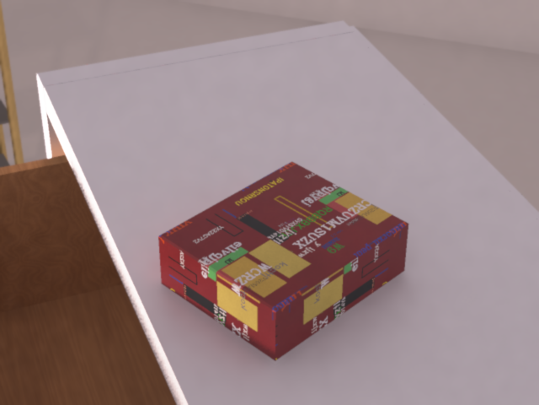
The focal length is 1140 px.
will need to grip the box, how wide is it
(1) 8.9 centimetres (2) 17.9 centimetres
-> 1
Report the depth value at the box.
(1) 10.6 centimetres (2) 48.6 centimetres (3) 22.7 centimetres
-> 2
